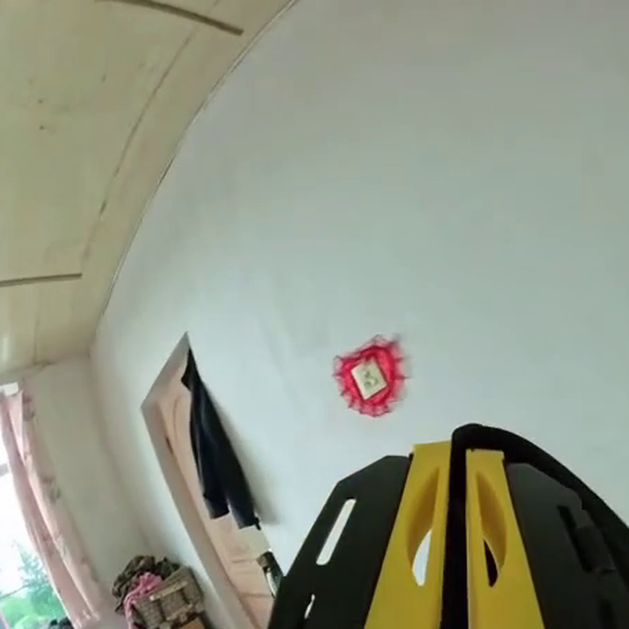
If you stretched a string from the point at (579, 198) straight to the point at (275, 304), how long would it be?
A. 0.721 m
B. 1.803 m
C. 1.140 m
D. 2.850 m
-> C
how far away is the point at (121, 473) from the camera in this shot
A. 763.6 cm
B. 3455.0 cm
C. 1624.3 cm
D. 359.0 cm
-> D
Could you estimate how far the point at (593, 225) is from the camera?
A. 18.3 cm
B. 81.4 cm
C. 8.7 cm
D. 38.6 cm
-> B
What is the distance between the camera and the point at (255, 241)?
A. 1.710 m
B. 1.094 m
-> A
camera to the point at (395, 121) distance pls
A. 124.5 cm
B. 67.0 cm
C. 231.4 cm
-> A
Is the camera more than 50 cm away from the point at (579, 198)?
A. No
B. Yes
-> B
